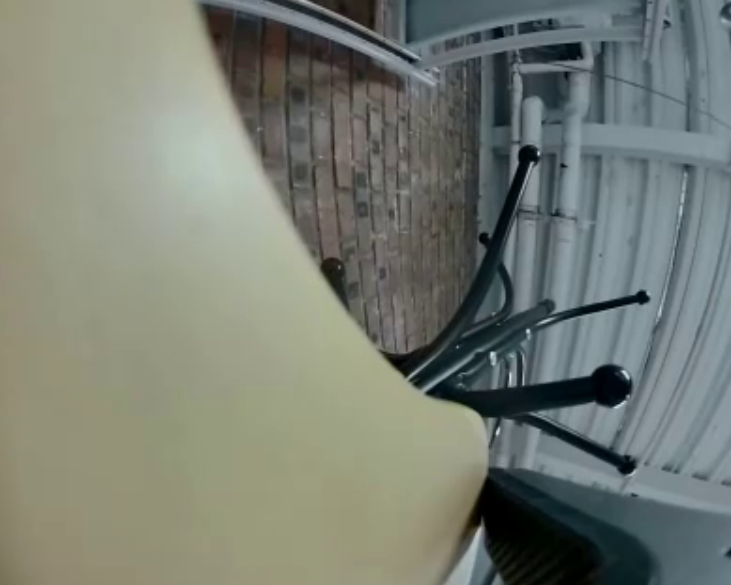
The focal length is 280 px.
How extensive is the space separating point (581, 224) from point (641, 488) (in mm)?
1735

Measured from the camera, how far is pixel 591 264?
1231mm

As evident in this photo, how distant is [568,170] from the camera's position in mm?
919

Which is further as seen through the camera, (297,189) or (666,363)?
(666,363)

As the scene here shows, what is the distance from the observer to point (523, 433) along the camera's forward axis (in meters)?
1.44

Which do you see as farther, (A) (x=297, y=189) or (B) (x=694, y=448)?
(B) (x=694, y=448)

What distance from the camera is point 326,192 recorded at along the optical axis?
2.306 feet

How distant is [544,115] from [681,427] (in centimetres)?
196.8

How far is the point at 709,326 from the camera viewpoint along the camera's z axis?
0.77m

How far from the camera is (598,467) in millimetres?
1227

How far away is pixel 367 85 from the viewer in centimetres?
72.3

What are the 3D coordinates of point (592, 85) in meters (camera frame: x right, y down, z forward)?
(1.070, -1.142, 1.016)

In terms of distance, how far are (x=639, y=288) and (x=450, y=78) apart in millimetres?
1384

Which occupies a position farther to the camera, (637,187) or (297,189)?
(637,187)

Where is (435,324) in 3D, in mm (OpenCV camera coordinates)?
(285, 131, 1150)

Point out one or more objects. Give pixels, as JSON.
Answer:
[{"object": "hanger", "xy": [106, 315]}]

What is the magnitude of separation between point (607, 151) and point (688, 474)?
2.13 m

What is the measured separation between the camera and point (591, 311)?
0.31m
